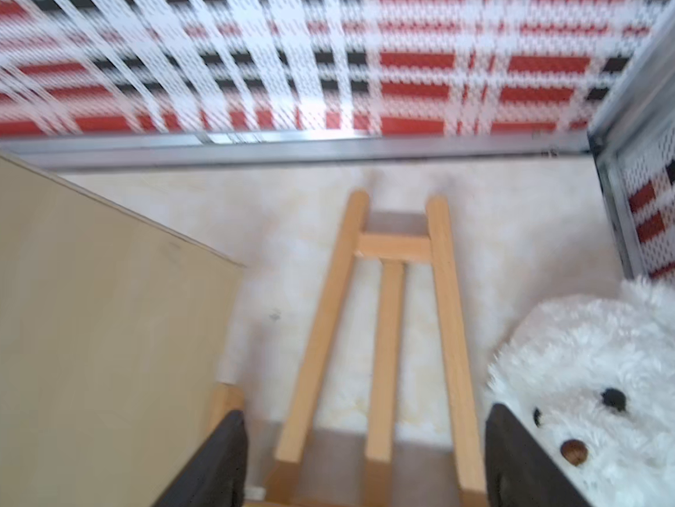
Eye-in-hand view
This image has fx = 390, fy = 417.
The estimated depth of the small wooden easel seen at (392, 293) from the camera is 13.1 inches.
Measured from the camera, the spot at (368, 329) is 13.4 inches away.
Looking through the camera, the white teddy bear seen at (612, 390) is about 8.7 inches away.
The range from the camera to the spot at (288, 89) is 15.8 inches.
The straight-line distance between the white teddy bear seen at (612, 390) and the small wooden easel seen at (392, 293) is 6.4 inches.
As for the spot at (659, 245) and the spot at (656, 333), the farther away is the spot at (659, 245).
